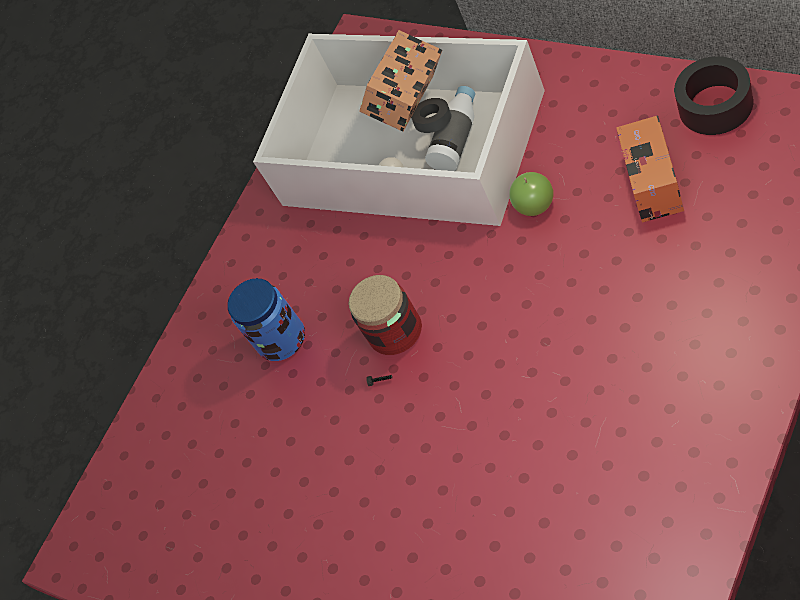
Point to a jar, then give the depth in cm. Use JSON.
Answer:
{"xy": [266, 319], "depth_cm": 191.5}

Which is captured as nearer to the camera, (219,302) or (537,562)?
(537,562)

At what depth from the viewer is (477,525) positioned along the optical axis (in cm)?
175.8

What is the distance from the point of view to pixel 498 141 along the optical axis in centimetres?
195.5

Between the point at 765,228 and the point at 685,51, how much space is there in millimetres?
788

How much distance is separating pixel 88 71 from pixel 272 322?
6.096 ft

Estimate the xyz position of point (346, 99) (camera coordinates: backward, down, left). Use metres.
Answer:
(-2.235, -0.337, 0.090)

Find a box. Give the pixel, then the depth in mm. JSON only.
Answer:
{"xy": [650, 169], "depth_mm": 1877}

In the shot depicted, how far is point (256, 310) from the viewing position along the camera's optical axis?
1909 mm

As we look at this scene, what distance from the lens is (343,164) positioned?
6.568 ft

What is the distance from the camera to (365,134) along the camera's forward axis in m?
2.180

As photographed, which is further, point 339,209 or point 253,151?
point 253,151

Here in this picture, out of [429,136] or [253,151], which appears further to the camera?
[253,151]

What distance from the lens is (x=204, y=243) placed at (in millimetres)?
3088

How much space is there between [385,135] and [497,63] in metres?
0.223

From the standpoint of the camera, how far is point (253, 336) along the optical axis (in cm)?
193.5

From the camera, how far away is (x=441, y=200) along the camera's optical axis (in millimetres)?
1989

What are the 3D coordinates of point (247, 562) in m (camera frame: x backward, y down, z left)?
(-1.838, 0.363, 0.211)

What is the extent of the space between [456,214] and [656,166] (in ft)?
1.029
